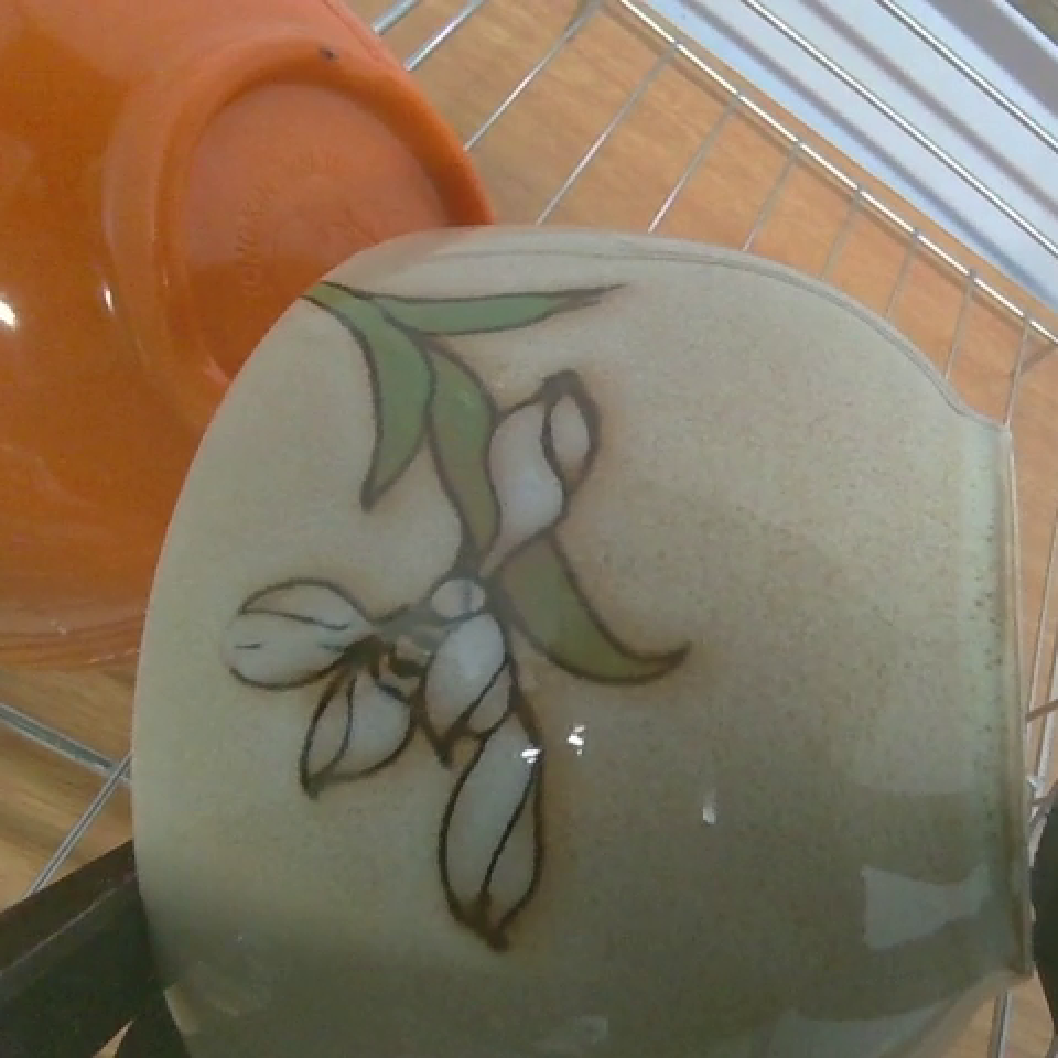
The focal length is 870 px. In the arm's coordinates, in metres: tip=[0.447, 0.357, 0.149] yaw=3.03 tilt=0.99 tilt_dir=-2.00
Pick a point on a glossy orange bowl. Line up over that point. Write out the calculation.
Glossy orange bowl: at (177, 159)
Going straight down, the gripper lands at: (665, 829)
Offset right in the picture: about -0.064 m
Offset up in the picture: about 0.065 m
Picture right, in the arm's axes = (cos(yaw), sin(yaw)) = (cos(3.03), sin(3.03)) = (-0.994, 0.111)
Picture up, in the arm's axes = (-sin(yaw), cos(yaw)) = (-0.111, -0.994)
Move = offset right * picture right + offset up * picture up = -0.064 * (-0.994, 0.111) + 0.065 * (-0.111, -0.994) = (0.056, -0.072) m
Goal = tip + move = (0.447, 0.357) + (0.056, -0.072) = (0.503, 0.285) m
Distance to move = sqrt(0.056^2 + (-0.072)^2) = 0.091 m
Already lined up (within 0.02 m)? 0.091 >= 0.02, so no
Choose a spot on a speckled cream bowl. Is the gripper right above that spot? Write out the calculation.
Speckled cream bowl: at (580, 677)
Going straight down, the gripper lands at: (665, 829)
Offset right in the picture: about -0.020 m
Offset up in the picture: about 0.008 m
Picture right, in the arm's axes = (cos(yaw), sin(yaw)) = (cos(3.03), sin(3.03)) = (-0.994, 0.111)
Picture up, in the arm's axes = (-sin(yaw), cos(yaw)) = (-0.111, -0.994)
Move = offset right * picture right + offset up * picture up = -0.020 * (-0.994, 0.111) + 0.008 * (-0.111, -0.994) = (0.019, -0.010) m
Goal = tip + move = (0.447, 0.357) + (0.019, -0.010) = (0.466, 0.347) m
Distance to move = sqrt(0.019^2 + (-0.010)^2) = 0.021 m
Lined up (within 0.02 m)? 0.021 >= 0.02, so no
